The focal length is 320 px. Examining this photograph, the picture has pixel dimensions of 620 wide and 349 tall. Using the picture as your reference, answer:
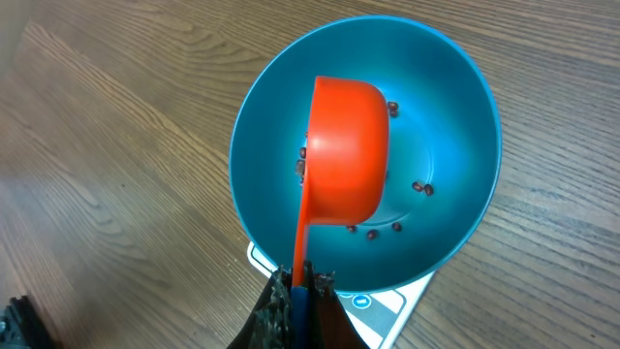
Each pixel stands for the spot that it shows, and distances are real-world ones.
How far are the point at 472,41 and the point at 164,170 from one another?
364mm

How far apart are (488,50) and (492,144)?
0.14 m

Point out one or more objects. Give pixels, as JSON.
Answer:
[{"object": "orange scoop", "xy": [348, 145]}]

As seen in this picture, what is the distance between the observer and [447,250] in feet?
0.52

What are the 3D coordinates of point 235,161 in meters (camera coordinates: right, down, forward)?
(-0.051, -0.008, 0.225)

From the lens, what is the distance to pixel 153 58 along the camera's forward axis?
0.44 m

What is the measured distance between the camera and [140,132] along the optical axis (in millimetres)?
429

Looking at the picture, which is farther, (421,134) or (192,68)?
(192,68)

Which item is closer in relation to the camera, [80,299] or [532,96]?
[532,96]

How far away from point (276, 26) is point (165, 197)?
0.804ft

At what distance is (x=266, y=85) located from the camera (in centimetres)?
22.7

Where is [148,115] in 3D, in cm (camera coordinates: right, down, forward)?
(-21.8, -7.8, 42.8)

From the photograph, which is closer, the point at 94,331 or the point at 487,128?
the point at 487,128

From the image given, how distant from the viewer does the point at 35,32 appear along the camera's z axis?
61.7 centimetres

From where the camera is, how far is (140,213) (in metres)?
0.41

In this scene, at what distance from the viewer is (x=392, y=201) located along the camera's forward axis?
23.2cm

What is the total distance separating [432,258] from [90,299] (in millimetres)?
463

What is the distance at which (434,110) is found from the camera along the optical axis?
22.0 cm
